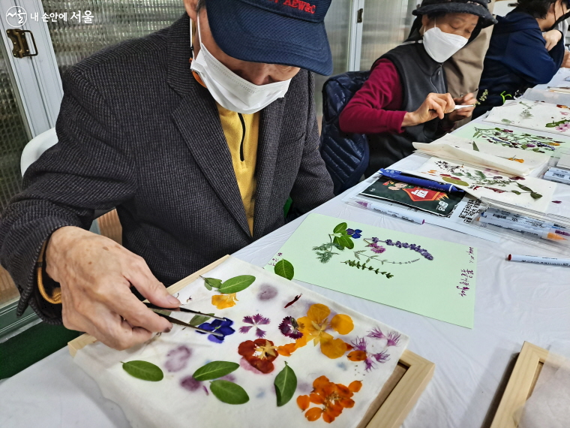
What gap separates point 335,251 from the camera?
2.45 ft

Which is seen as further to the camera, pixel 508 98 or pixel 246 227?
pixel 508 98

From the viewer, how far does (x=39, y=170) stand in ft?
2.28

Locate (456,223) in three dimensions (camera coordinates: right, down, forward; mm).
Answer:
(373, 20, 851)

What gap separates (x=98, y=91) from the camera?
2.30 ft

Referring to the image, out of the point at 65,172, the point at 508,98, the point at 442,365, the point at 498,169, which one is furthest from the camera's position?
the point at 508,98

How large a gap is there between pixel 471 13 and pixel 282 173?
106 centimetres

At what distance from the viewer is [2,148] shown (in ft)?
5.03

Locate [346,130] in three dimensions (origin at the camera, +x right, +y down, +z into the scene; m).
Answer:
(0.25, -0.34, 1.61)

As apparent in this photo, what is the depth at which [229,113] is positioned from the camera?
0.86 metres

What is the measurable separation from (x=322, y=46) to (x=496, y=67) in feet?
7.15

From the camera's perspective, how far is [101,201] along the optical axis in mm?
735

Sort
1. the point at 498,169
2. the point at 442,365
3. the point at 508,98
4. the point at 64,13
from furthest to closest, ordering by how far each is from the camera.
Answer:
1. the point at 508,98
2. the point at 64,13
3. the point at 498,169
4. the point at 442,365

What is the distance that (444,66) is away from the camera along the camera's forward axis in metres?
2.01

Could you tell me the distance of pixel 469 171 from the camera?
110 cm

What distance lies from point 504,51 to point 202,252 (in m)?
2.29

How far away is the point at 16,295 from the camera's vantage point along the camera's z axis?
1710 mm

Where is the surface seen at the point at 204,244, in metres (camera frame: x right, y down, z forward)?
(-0.18, 0.07, 0.88)

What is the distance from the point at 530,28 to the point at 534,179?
1650mm

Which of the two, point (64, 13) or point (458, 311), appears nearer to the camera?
point (458, 311)

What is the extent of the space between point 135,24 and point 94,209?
4.57 ft

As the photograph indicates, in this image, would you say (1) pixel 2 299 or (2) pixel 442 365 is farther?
(1) pixel 2 299

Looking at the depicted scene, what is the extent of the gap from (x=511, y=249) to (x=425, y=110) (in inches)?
30.9
